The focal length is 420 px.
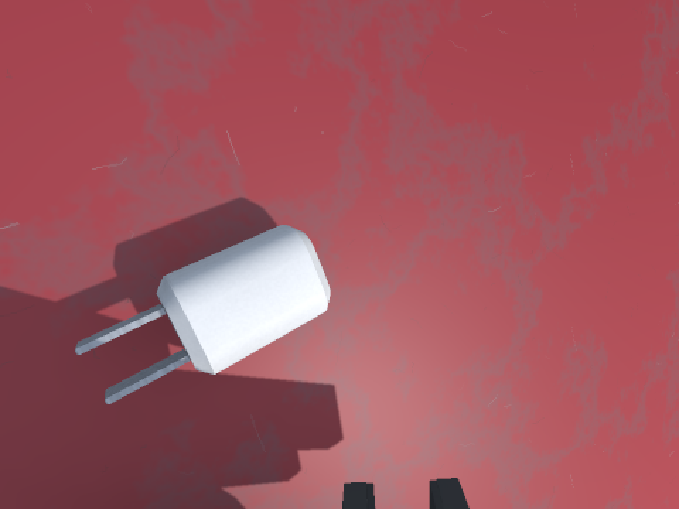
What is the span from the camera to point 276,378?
0.125 meters

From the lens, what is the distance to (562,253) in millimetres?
184

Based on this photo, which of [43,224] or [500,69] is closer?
[43,224]

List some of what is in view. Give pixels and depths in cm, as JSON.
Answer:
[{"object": "plug", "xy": [229, 304], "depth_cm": 9.7}]

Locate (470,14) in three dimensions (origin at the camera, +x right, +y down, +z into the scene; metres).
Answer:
(0.049, -0.088, 0.152)

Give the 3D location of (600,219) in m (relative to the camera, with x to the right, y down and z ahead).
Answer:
(0.128, -0.017, 0.197)

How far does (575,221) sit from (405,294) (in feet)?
0.329

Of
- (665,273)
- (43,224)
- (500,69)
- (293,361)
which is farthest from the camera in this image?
(665,273)

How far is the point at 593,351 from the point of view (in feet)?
0.656

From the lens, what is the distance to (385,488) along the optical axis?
0.145 m

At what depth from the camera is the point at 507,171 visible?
165 mm

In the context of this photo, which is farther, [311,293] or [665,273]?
[665,273]

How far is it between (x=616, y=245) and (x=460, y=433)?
0.127 m

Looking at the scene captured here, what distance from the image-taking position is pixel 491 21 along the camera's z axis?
6.18 inches

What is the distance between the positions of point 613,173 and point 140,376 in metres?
0.219

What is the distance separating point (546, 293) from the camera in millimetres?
181

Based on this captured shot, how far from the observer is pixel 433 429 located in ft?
0.506

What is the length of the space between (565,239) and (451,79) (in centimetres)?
9.1
